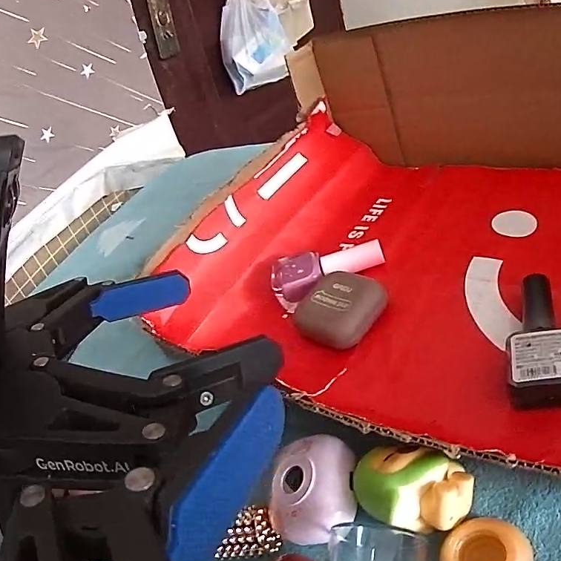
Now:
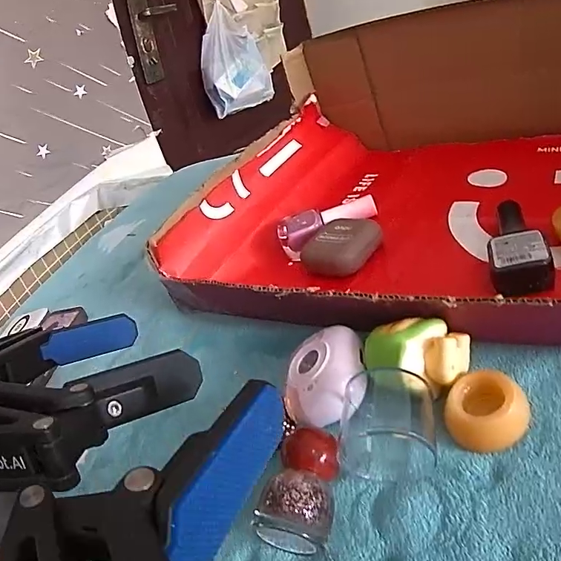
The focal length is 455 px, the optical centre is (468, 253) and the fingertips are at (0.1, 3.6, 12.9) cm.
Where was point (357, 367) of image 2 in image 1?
[345, 502]
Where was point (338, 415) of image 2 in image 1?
[324, 541]
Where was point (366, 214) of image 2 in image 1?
[372, 263]
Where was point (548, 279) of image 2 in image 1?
out of view
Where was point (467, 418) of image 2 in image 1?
out of view
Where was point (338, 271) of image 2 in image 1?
[334, 344]
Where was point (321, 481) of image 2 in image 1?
out of view
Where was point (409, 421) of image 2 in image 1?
out of view
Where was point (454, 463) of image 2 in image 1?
out of view
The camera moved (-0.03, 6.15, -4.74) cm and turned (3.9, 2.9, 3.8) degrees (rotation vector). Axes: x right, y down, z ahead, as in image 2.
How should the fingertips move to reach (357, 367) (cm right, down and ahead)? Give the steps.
Match in image 1: (345, 502)
Lens distortion: too large to triangulate
Depth ≈ 19.9 cm
Right of the camera ≈ -5.1 cm
Down from the camera ≈ 5.2 cm
From the fingertips = (right, down, depth) - fingertips = (-5.1, 5.2, 19.9) - (0.1, 3.6, 12.9) = (-5.2, 1.6, 7.0) cm
Would closing now pinch that exact spot? no
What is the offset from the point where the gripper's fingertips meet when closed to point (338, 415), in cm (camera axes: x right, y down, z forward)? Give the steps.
Match in image 1: (324, 541)
Lens distortion: too large to triangulate
Depth ≈ 19.0 cm
Right of the camera ≈ -5.9 cm
Down from the camera ≈ 7.3 cm
From the fingertips = (right, down, depth) - fingertips = (-5.9, 7.3, 19.0) - (0.1, 3.6, 12.9) = (-6.0, 3.7, 6.1) cm
Would closing now pinch that exact spot? no
